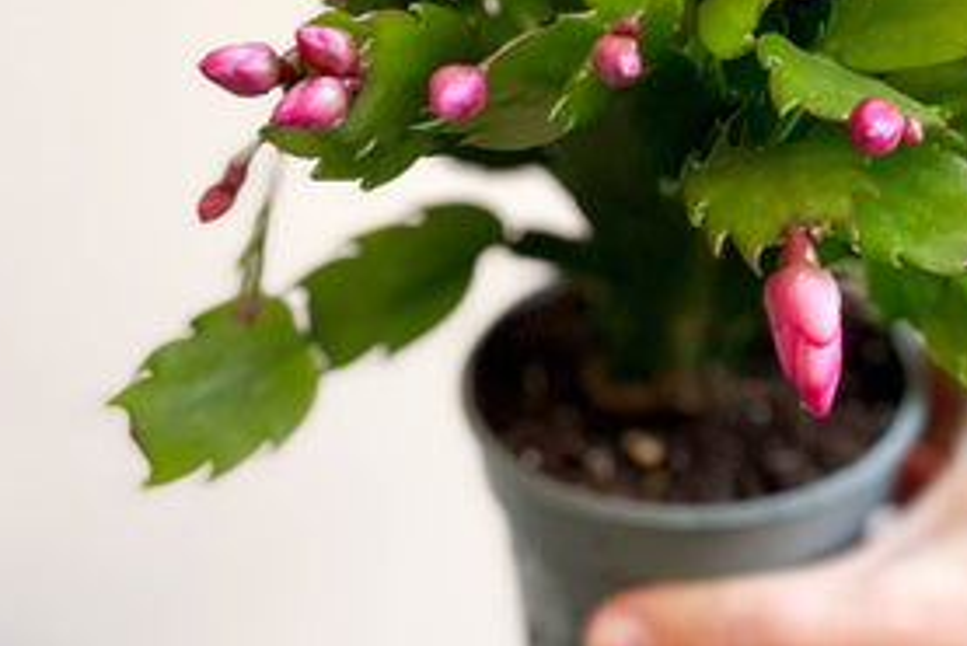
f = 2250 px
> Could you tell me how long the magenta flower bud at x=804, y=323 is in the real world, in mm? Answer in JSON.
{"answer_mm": 28}
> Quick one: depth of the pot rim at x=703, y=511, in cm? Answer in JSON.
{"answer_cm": 43.3}
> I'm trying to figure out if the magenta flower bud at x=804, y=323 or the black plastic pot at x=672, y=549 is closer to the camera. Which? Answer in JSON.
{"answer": "magenta flower bud"}
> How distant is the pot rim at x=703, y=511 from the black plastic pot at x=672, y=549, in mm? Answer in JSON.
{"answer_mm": 12}
